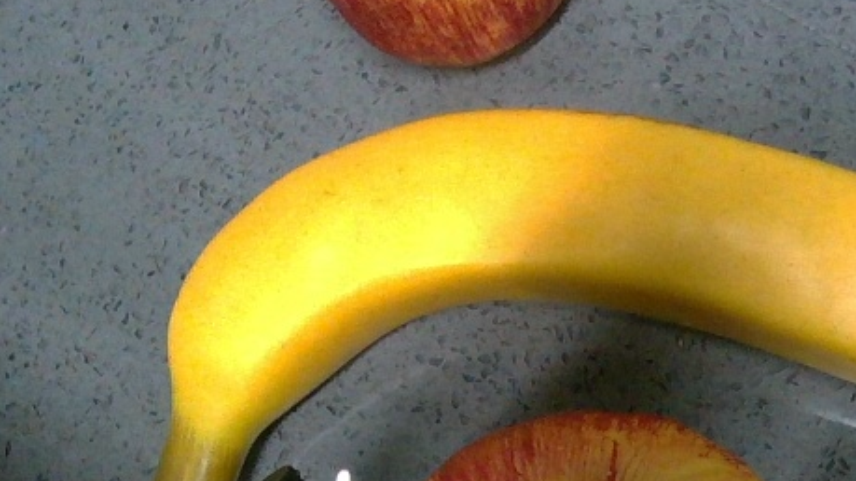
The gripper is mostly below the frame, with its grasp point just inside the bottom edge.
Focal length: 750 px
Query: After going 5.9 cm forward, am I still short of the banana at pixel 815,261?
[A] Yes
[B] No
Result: [B] No
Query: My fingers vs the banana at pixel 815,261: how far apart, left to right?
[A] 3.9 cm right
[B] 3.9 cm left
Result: [A] 3.9 cm right
